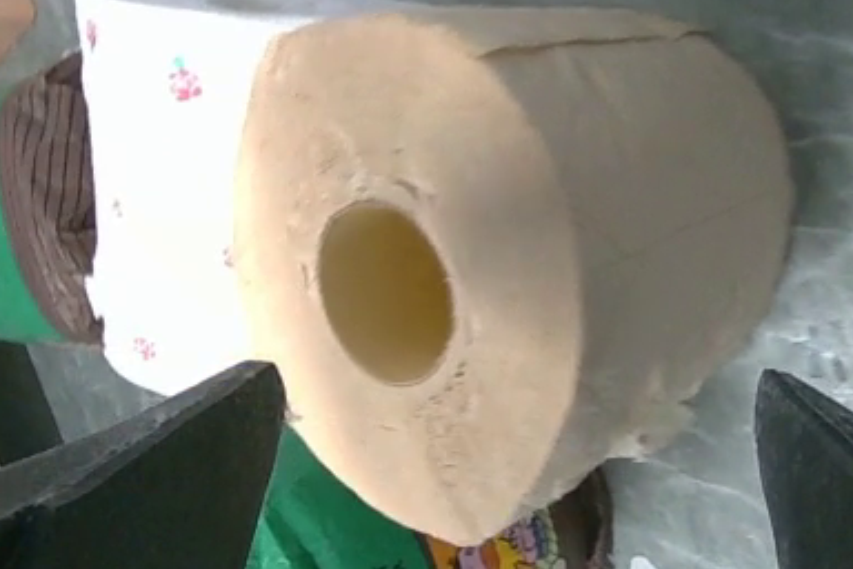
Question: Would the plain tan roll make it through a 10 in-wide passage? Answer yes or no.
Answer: yes

